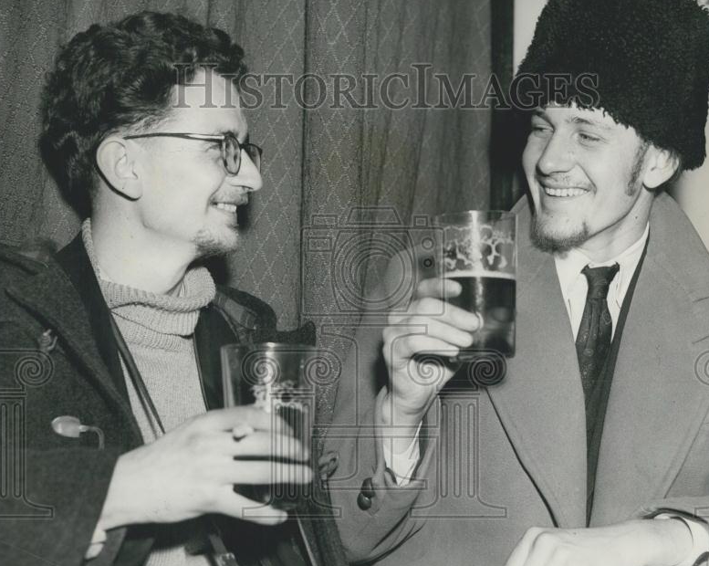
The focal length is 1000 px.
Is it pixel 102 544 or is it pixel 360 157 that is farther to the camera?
pixel 360 157

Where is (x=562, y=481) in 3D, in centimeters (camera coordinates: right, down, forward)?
(30, 29, 143)

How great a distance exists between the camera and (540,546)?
53.1 inches

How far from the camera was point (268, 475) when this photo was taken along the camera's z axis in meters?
1.22

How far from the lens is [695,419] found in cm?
146

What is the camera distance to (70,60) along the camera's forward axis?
145 centimetres

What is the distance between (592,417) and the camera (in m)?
1.48

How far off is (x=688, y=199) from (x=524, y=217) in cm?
27

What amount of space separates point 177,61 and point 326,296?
41cm

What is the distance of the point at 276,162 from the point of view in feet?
5.06

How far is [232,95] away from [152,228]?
23 centimetres

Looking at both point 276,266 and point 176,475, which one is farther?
point 276,266

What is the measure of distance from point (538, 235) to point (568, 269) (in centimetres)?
7

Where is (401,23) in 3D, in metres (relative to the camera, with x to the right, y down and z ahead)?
(0.08, -0.42, 1.62)

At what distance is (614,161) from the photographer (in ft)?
4.86

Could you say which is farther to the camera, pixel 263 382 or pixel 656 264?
pixel 656 264

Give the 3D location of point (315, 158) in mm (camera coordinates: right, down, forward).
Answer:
(-62, -196, 1571)

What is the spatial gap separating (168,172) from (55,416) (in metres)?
0.37

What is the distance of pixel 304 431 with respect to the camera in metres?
1.25

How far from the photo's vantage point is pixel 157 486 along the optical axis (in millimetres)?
1264

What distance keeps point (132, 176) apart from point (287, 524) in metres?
0.53
